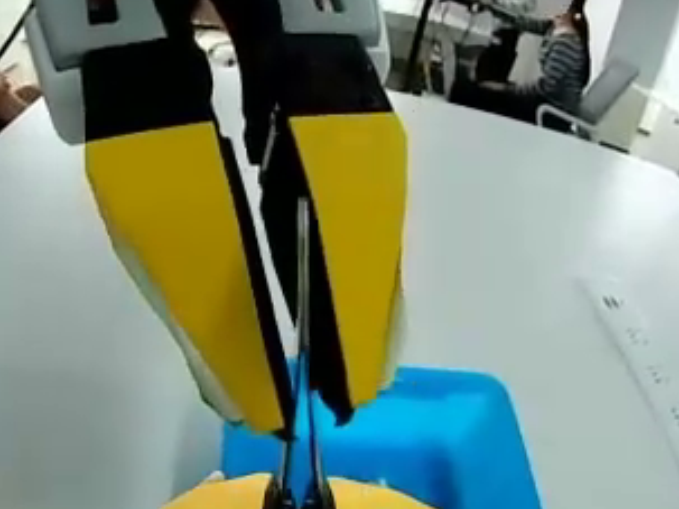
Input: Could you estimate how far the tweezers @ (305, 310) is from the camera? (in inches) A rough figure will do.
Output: That's 3 in.
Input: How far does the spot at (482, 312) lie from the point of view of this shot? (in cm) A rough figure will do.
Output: Around 32 cm.
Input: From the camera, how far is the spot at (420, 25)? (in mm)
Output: Depth: 1760 mm.
